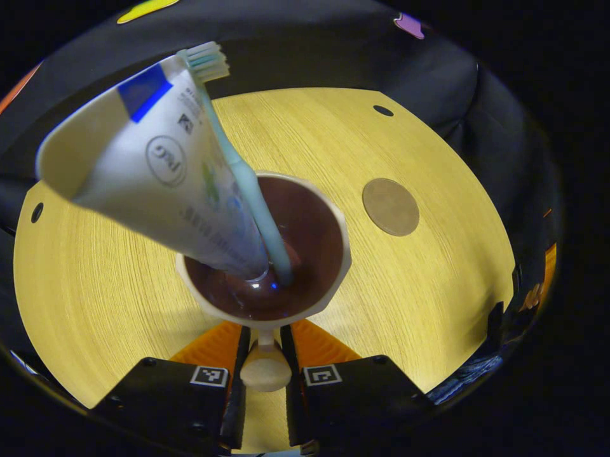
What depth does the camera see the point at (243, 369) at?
Looking through the camera, the point at (243, 369) is about 6.5 centimetres away.
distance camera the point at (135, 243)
The camera's distance to the point at (135, 243) comes out to 16.5 centimetres.
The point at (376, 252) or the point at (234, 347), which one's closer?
Measured from the camera, the closer of the point at (234, 347) and the point at (376, 252) is the point at (234, 347).
